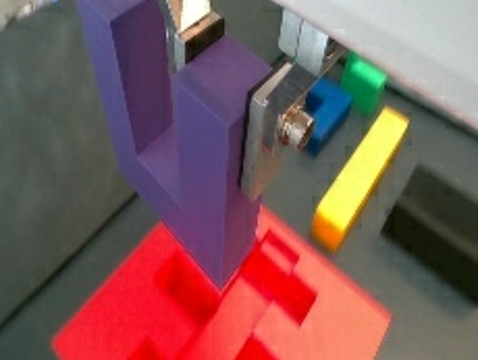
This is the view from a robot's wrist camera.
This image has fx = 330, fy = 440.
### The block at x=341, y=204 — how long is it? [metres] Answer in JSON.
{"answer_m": 0.203}

